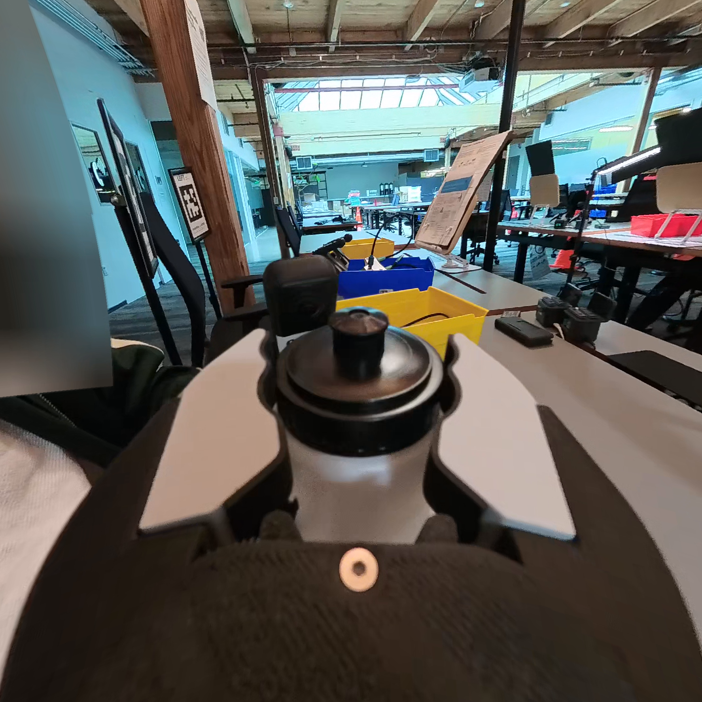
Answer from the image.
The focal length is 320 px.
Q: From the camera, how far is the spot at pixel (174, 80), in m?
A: 1.47 metres
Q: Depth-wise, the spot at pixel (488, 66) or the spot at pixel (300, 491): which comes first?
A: The spot at pixel (300, 491)
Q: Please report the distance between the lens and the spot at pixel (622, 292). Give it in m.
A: 2.18 metres
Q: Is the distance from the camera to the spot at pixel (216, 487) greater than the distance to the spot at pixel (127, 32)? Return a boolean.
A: False
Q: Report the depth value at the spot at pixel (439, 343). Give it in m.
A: 0.58 metres
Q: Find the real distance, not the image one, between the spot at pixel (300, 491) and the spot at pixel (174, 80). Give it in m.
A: 1.91 metres
